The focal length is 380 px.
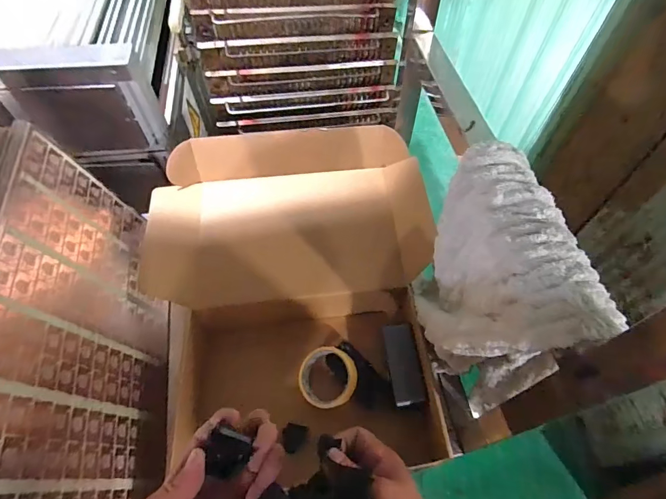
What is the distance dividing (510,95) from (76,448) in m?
1.619

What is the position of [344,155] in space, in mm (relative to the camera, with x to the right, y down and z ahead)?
(25, -183, 735)

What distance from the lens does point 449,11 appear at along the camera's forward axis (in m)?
1.788

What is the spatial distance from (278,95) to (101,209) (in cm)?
45.6

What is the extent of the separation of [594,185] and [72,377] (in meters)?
1.316

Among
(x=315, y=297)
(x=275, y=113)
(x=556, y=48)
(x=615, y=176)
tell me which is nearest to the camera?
(x=315, y=297)

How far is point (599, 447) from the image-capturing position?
117.0cm

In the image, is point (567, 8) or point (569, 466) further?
point (569, 466)

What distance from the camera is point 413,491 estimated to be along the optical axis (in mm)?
301

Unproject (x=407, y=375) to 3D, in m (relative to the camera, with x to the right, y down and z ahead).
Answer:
(0.117, 0.196, 0.579)

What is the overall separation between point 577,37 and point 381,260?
0.990 meters

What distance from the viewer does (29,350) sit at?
420 mm

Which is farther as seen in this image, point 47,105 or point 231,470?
point 47,105

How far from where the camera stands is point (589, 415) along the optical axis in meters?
1.190

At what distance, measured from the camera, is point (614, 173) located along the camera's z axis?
1.012m

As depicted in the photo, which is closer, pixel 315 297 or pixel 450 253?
pixel 450 253

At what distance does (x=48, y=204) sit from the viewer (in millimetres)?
520

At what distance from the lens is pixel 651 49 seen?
2.781 ft

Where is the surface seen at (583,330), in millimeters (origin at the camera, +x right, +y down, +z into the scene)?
(193, 62, 275)

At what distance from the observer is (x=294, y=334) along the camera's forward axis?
0.675m

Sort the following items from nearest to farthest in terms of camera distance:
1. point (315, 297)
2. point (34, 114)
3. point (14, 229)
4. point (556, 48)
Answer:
point (14, 229) < point (315, 297) < point (34, 114) < point (556, 48)

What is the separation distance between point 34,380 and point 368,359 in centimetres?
43.1

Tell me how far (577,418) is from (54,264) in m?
1.490
